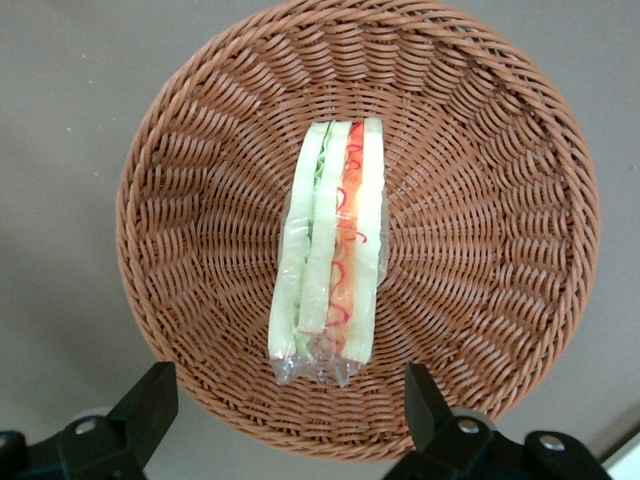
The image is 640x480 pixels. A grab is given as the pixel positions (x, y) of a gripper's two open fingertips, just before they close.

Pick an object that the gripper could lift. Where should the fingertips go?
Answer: [[248, 279], [401, 309]]

